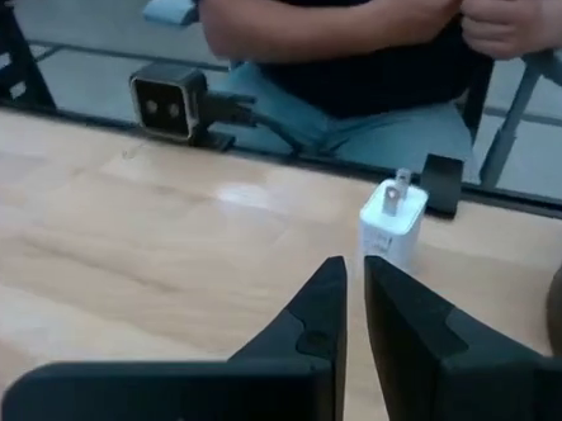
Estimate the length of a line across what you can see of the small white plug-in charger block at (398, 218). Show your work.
True size ~ 2.8 cm
Opposite edges: (361, 210), (420, 224)
Size in pixels = sqrt((420 - 361)**2 + (224 - 210)**2) = 61 px
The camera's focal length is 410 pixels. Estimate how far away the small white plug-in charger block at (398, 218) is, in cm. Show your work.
Distance = focal length * true size / size in pixels = 410 * 2.8 / 61 = 18.8 cm
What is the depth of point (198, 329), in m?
0.192
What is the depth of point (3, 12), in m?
0.558
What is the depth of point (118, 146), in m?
0.303
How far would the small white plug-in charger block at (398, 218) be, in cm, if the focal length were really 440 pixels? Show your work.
Distance = focal length * true size / size in pixels = 440 * 2.8 / 61 = 20.2 cm
